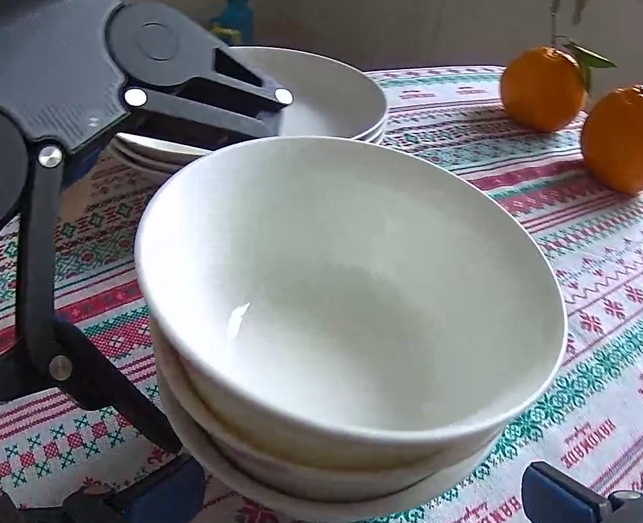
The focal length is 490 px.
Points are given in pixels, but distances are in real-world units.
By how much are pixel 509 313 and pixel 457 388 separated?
0.03m

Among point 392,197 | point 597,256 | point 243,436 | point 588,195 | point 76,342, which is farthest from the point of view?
point 588,195

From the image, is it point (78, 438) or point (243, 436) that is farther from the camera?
point (78, 438)

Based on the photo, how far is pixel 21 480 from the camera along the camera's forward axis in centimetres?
15.4

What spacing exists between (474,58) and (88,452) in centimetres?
130.1

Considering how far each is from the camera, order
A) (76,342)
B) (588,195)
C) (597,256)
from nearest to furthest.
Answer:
(76,342), (597,256), (588,195)

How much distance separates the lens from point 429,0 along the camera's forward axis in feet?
4.09

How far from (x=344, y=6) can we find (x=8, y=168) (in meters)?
1.66

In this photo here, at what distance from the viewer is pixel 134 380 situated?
7.69 inches

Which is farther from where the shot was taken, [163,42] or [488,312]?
[163,42]

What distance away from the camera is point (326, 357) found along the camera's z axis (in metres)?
0.15

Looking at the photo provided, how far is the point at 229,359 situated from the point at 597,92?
111.2 centimetres

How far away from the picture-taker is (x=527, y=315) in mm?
128

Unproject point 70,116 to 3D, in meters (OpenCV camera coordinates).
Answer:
(-0.081, -0.050, 0.142)

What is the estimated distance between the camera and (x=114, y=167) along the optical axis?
1.036ft

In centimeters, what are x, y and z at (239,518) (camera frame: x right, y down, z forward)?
(-3.1, 8.9, 15.7)

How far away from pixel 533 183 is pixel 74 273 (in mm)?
313

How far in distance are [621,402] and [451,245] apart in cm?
14.2

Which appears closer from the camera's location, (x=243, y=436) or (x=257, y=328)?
(x=243, y=436)

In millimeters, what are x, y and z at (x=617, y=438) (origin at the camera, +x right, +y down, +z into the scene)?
(139, 79, 192)

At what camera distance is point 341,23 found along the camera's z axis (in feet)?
5.22

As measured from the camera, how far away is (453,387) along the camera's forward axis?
137 mm

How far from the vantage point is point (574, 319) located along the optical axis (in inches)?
9.71
